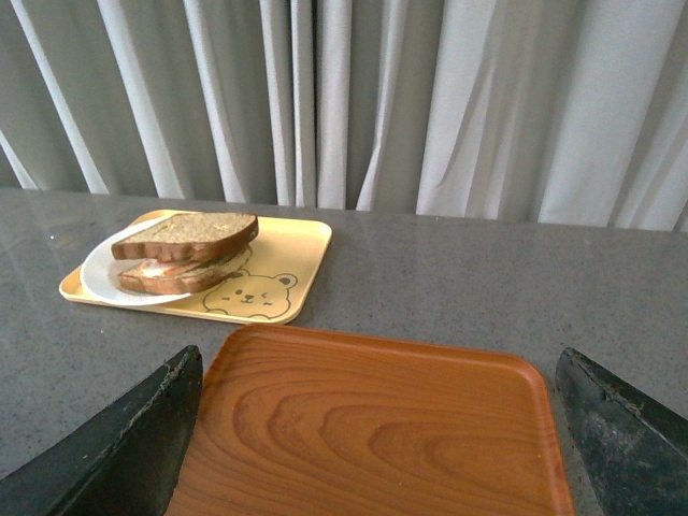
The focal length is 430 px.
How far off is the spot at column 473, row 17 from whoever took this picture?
490mm

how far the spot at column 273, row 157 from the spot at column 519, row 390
500mm

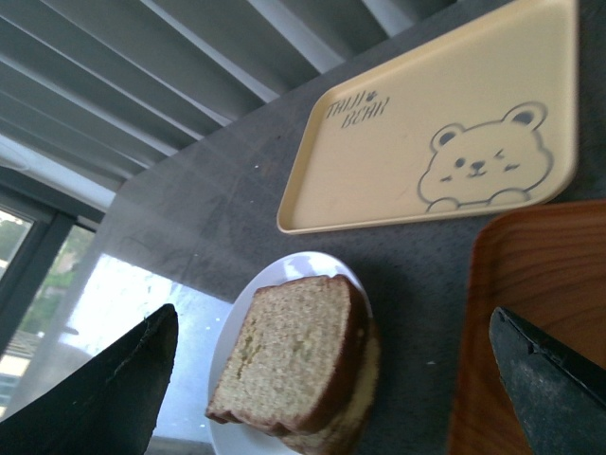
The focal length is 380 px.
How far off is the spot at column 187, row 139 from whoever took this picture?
894mm

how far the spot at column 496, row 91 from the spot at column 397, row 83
134mm

